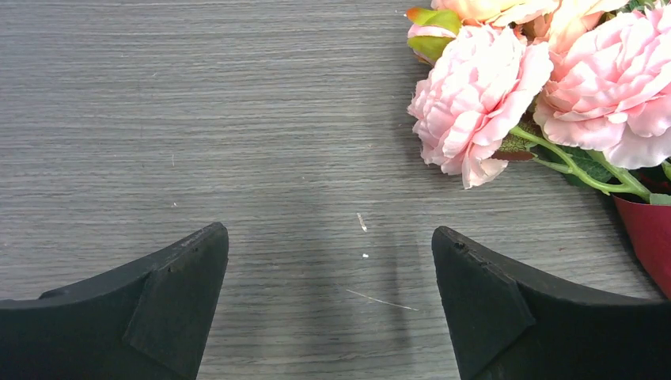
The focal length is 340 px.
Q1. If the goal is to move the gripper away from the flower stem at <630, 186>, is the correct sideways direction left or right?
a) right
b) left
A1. b

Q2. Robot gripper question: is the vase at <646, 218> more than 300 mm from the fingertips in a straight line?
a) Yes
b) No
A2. b

